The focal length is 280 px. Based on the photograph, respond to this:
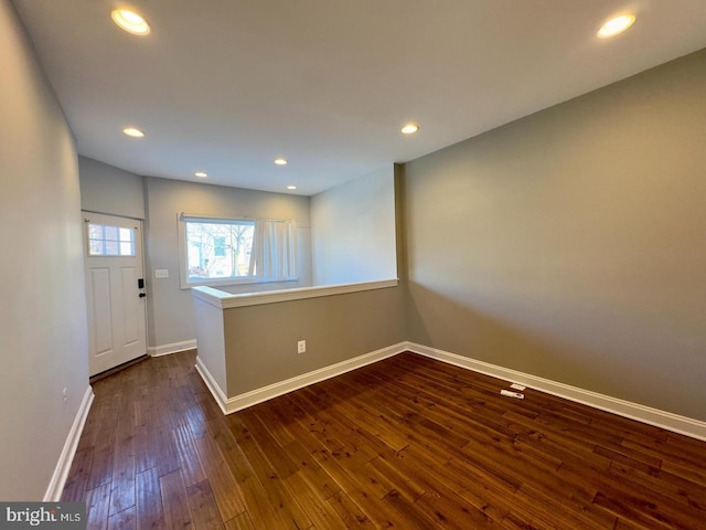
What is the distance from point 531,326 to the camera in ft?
8.83

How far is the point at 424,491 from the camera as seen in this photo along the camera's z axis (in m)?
1.58

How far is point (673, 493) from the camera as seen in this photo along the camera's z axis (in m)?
1.52

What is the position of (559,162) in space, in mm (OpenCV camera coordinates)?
(1800, -888, 2436)

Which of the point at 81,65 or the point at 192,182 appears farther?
the point at 192,182

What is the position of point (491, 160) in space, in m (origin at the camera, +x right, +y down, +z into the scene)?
(1.43, -1.08, 2.89)

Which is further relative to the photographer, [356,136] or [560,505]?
[356,136]

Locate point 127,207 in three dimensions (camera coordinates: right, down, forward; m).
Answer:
(-2.98, -0.77, 3.70)

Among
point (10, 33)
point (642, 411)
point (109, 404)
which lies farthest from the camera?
point (109, 404)

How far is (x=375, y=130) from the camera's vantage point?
9.09ft

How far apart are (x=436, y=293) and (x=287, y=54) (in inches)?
111

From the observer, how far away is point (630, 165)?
210cm

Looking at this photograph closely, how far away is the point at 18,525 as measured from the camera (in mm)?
1131

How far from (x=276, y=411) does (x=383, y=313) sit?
171 cm

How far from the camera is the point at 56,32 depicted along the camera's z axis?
1.50 meters

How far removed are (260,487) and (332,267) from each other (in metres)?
3.54

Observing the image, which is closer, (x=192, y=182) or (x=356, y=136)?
(x=356, y=136)

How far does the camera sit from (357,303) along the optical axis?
3.37 m

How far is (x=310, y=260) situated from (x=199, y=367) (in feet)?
8.89

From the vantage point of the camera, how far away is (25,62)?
4.87ft

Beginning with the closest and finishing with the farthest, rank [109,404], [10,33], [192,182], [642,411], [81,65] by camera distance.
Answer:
1. [10,33]
2. [81,65]
3. [642,411]
4. [109,404]
5. [192,182]

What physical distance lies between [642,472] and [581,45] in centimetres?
260

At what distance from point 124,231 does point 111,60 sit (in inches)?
105
